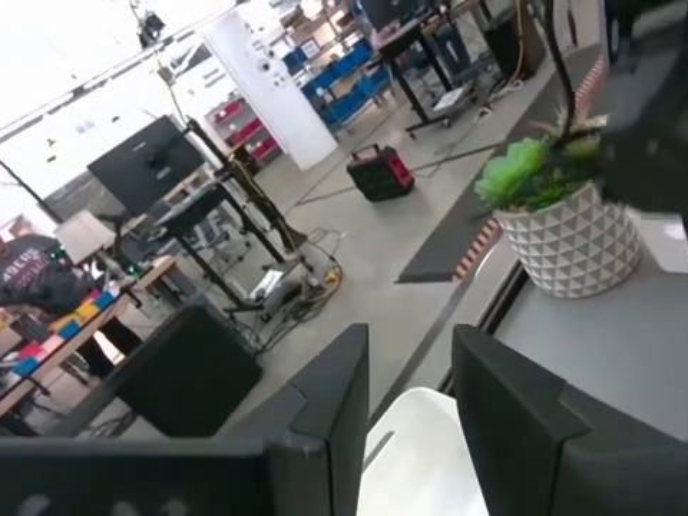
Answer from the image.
d_depth(the spot at pixel (349, 27), the spot at pixel (145, 172)) = 1.93 m
the spot at pixel (361, 307) z-depth = 2.78 m
the spot at pixel (492, 383) camera range = 0.08 m
the spot at pixel (437, 36) distance to camera = 4.42 m
far object the spot at pixel (521, 306) vs the spot at pixel (634, 251) = the spot at pixel (521, 306)
